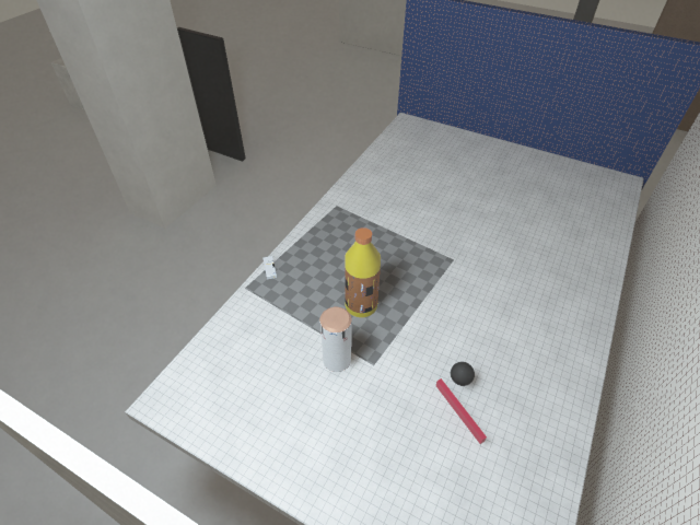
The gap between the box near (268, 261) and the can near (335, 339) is 22.0 centimeters.
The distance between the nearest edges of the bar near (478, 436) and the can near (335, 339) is 15.9 centimeters.
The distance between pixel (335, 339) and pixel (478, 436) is 28.4 centimeters.
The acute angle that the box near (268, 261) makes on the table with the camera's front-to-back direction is 15°.
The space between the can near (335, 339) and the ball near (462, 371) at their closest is 18.1 centimeters.
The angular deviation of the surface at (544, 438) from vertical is 90°.
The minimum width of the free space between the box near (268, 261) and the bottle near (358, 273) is 16.3 centimeters.
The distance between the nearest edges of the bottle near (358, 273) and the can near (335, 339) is 8.1 centimeters.
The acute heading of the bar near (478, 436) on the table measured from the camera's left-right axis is 60°.
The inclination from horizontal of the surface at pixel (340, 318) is 0°.
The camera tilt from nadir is 43°.
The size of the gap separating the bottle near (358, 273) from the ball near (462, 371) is 19.3 centimeters.
